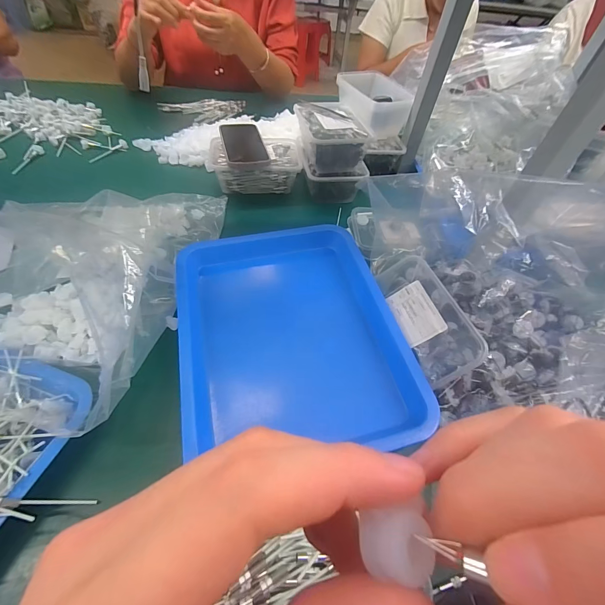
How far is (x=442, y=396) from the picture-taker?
34.6 centimetres

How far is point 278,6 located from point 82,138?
59.7 cm

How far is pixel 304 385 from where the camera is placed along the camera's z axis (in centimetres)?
42.9

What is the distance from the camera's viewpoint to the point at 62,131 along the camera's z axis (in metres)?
0.66

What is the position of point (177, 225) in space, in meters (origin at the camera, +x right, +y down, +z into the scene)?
(-0.211, -0.130, 0.520)

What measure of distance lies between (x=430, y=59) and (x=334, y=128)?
8.56 inches

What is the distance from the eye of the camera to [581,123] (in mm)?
318

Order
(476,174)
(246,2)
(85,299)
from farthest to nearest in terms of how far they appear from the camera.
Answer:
(246,2)
(476,174)
(85,299)

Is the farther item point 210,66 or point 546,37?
point 210,66

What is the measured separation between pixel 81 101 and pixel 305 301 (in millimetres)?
777

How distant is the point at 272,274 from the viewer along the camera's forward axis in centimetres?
48.7

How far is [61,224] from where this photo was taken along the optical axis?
44.2 cm

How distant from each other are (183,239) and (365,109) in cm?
44.7

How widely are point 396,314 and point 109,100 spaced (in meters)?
0.91

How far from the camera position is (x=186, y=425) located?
30.4 cm

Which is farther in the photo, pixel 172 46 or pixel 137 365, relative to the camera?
pixel 172 46

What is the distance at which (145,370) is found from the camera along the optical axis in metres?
0.35

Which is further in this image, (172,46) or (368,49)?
(368,49)

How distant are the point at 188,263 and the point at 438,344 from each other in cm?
34.7

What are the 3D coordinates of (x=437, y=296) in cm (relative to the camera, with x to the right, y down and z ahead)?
(17.5, -0.8, 39.8)

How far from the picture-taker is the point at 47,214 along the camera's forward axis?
439 mm

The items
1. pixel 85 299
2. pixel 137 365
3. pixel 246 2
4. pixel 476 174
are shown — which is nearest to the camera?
pixel 137 365

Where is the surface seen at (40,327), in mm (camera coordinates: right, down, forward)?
(-311, 30, 366)
